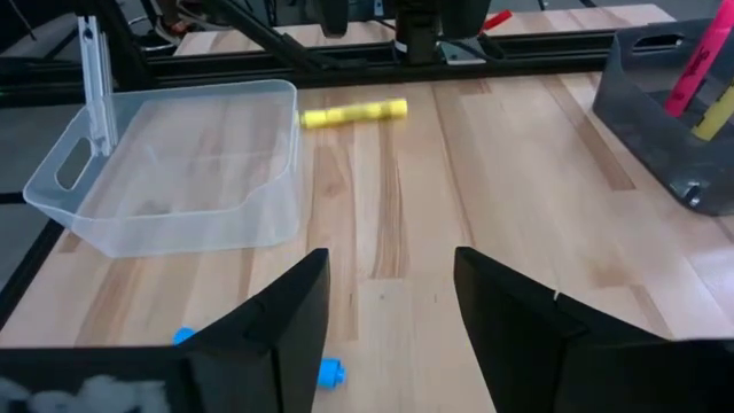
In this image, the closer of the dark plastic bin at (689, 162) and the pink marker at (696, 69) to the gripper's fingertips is the dark plastic bin.
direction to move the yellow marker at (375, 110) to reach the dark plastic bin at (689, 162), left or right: right
